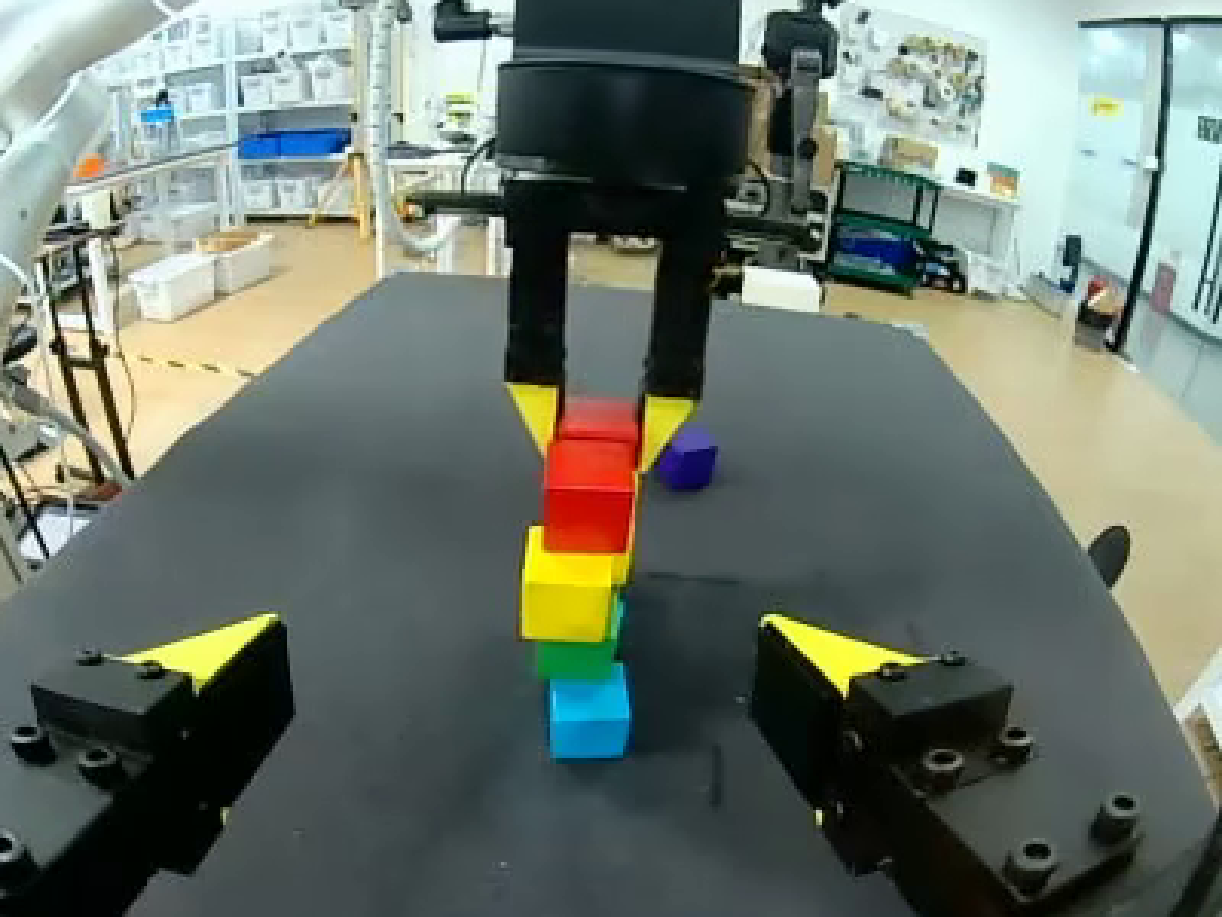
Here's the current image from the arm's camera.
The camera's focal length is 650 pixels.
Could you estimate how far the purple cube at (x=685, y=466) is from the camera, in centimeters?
40.4 cm
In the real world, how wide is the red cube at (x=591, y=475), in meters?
0.029 m
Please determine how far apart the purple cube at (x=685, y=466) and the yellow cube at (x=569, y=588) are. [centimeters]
21.1 cm
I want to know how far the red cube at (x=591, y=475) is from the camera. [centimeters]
21.6 cm
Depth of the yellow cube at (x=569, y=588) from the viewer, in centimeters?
21.1 cm
